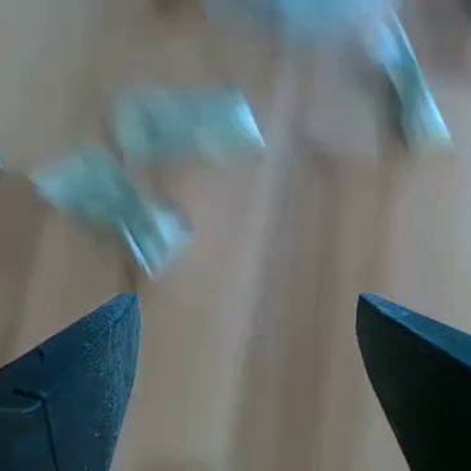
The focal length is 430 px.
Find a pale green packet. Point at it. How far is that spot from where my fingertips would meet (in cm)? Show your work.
Where the fingertips would meet: pixel (253, 309), depth ≈ 10.9 cm
Pale green packet: pixel (85, 187), depth ≈ 17.8 cm
Ahead = object depth - fingertip depth = 17.8 - 10.9 = 6.9 cm
Right of the fingertips ≈ -6.4 cm
Down from the fingertips ≈ -3.9 cm
Total distance = √(ahead² + right² + down²) = √(6.9² + (-6.4)² + (-3.9)²) = 10.2 cm
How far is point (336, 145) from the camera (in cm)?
19.5
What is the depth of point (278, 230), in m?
0.185
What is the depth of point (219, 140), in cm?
18.8
